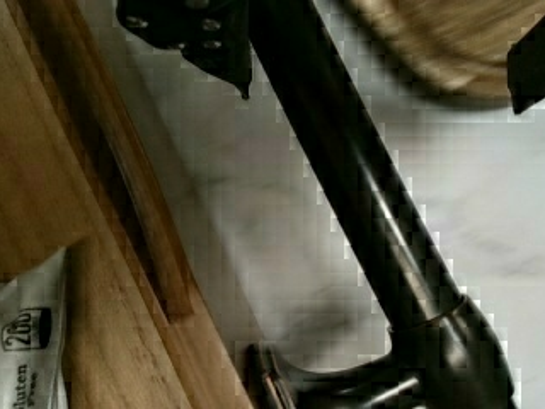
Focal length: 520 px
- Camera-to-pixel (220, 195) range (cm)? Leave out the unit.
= 23.2
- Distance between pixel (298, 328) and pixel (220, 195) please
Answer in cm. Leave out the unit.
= 6.7
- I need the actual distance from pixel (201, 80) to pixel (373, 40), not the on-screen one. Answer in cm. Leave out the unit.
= 7.9
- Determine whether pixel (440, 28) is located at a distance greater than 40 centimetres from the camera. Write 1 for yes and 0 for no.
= 0
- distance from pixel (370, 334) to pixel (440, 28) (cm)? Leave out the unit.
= 13.4
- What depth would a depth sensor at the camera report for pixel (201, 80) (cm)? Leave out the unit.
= 23.5
